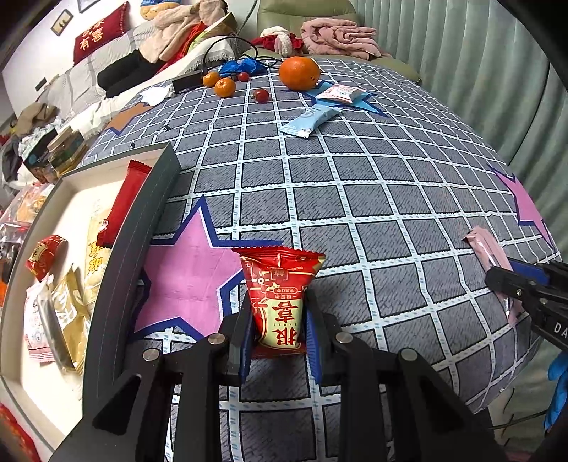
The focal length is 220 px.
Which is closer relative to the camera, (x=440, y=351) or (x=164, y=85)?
(x=440, y=351)

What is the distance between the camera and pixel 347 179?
0.581ft

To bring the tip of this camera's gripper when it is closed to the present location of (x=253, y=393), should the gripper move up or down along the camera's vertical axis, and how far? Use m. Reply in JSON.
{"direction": "down", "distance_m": 0.044}

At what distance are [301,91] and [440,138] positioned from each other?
0.232 m

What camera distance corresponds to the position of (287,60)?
0.843 ft

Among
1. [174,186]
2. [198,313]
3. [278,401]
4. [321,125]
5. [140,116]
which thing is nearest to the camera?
[278,401]

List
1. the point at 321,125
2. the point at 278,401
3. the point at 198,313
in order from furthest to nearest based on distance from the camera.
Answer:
the point at 321,125 > the point at 198,313 > the point at 278,401

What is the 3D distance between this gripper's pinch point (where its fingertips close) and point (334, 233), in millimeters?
60

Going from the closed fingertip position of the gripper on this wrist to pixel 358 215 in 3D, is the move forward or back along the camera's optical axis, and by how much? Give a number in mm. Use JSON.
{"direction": "forward", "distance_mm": 26}

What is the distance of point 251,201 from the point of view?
0.551 feet

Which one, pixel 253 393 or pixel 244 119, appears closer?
pixel 253 393

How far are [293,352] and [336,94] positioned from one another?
1.075ft

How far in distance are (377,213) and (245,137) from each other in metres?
0.161

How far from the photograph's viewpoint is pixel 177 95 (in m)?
0.353

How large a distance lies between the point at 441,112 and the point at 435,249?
378 millimetres

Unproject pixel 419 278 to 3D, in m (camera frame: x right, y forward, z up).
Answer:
(0.097, 0.126, -0.024)

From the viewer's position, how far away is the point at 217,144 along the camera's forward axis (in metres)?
0.216

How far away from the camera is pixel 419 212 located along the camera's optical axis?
156 mm

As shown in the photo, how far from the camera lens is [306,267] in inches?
3.85

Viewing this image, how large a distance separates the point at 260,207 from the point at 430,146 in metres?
0.235

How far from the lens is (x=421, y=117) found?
0.853 feet

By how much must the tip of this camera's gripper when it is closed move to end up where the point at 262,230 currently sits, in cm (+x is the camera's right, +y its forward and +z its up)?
(-1.1, 2.2, 4.3)

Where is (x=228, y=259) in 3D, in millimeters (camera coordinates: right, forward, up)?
(-33, 142, -11)

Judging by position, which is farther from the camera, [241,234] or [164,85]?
[164,85]

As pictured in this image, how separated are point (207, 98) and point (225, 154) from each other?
20.9cm

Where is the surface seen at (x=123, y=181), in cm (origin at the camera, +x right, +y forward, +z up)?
(-17.3, 19.1, 6.9)

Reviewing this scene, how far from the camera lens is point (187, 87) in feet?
1.149
